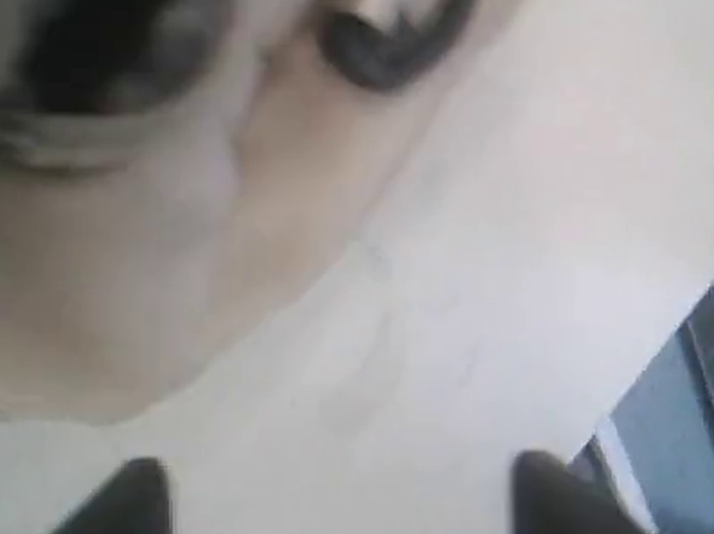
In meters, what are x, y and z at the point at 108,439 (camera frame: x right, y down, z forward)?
(-0.096, 0.067, 0.339)

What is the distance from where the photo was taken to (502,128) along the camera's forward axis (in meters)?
0.467

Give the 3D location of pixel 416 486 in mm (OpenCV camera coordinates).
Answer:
(30, 111, 448)

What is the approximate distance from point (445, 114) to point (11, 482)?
0.849 ft

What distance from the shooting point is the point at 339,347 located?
1.341ft

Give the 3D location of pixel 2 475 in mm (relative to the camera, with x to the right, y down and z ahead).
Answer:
(-127, 75, 313)

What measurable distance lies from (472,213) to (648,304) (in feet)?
0.562

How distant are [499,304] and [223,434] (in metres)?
0.176

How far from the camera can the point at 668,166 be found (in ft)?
1.855

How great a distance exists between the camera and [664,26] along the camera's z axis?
0.549 metres

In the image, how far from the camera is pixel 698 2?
0.571 m

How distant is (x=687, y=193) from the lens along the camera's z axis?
1.907ft

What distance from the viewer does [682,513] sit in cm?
187.7

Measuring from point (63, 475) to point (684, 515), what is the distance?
1.801 meters

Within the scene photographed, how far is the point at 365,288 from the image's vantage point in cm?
41.6

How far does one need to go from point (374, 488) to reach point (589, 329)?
0.175 meters

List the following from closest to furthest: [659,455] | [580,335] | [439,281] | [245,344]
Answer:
[245,344], [439,281], [580,335], [659,455]

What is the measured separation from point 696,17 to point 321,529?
39.4 cm

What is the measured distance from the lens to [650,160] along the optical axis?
1.812 feet

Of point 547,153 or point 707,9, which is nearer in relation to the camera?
point 547,153

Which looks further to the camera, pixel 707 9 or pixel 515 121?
pixel 707 9

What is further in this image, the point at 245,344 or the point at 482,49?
the point at 482,49

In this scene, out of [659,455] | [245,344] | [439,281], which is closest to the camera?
[245,344]
